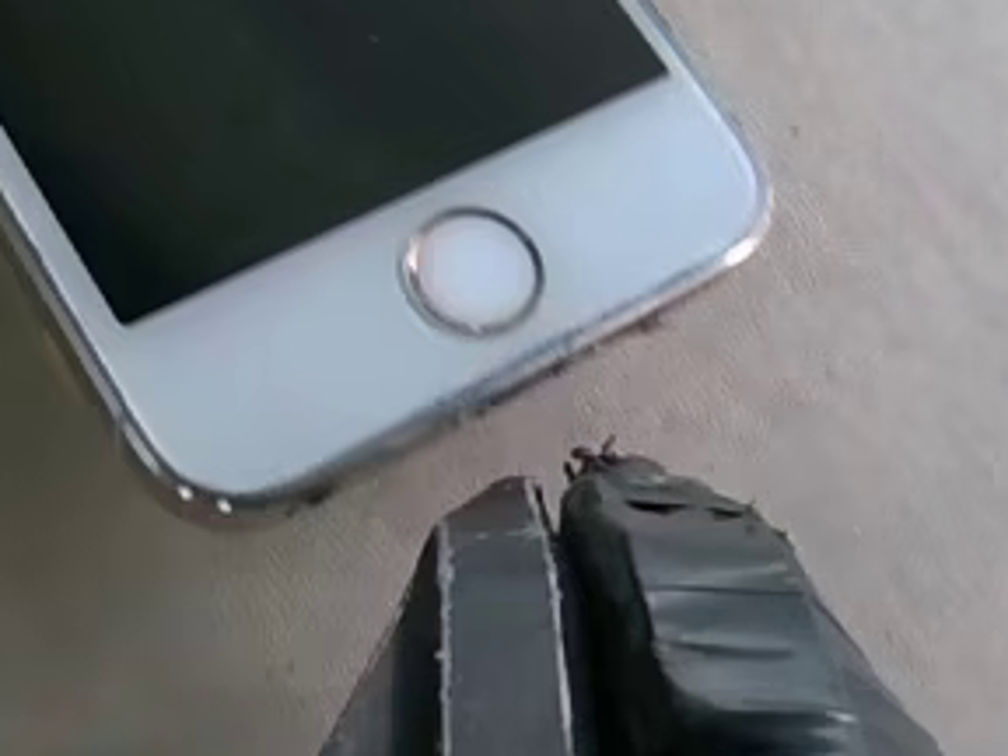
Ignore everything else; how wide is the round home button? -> It's about 1.1 cm across.
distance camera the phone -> It's 11.0 cm away.
